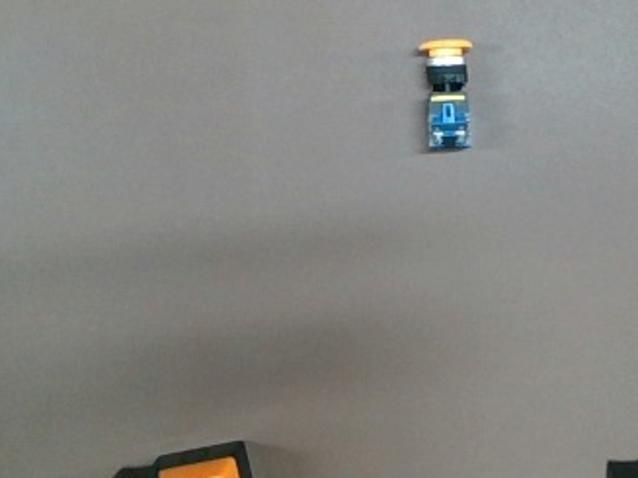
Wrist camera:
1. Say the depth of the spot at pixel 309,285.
58.9cm
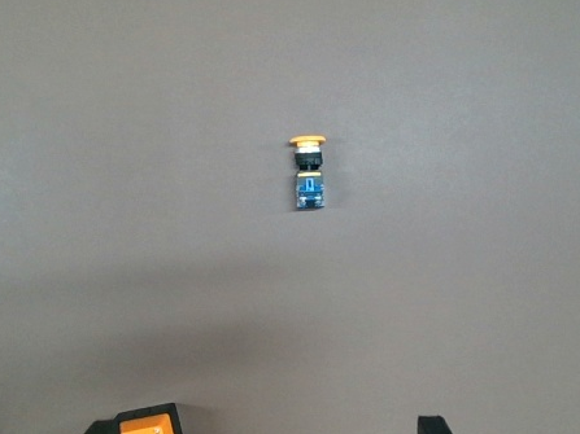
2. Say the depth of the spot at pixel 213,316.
57.8cm
